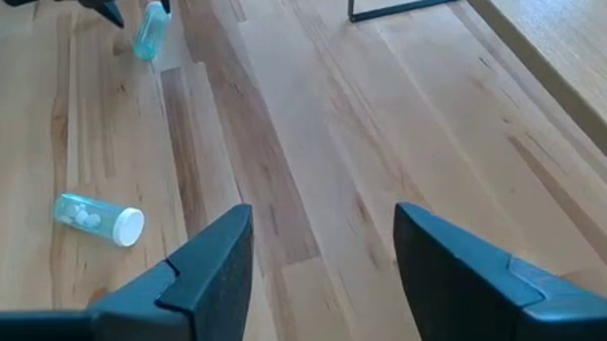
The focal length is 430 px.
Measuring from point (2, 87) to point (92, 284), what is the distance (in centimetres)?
24.8

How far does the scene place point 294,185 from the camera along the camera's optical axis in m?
0.340

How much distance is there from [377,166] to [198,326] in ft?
0.976

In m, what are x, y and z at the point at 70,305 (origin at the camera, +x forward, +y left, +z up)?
(0.290, 0.157, -0.091)

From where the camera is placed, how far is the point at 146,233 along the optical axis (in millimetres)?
320

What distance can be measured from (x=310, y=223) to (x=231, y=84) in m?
0.163

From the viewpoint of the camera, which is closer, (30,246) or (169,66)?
(30,246)

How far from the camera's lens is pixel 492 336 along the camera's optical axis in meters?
0.067

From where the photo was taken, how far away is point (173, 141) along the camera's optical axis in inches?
14.50

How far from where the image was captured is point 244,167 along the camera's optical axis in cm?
35.0

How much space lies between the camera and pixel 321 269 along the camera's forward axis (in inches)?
11.91

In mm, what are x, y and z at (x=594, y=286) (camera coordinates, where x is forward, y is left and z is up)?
(292, -190, -76)

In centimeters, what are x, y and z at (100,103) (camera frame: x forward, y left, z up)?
(39.5, 19.0, 6.3)

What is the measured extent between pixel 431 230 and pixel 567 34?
0.179 m

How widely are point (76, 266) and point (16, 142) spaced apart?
0.480 feet

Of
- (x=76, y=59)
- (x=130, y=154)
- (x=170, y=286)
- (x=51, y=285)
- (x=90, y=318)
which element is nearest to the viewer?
(x=90, y=318)

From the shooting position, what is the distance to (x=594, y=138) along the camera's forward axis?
186 millimetres

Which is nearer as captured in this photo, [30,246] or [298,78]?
[30,246]

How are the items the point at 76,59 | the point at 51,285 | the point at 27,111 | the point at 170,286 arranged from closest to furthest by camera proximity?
the point at 170,286 → the point at 51,285 → the point at 27,111 → the point at 76,59

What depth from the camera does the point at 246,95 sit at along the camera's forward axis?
396mm

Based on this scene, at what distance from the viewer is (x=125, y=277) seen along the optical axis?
0.301 metres

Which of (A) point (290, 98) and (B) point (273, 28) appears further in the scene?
(B) point (273, 28)

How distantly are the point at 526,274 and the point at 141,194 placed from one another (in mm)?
314
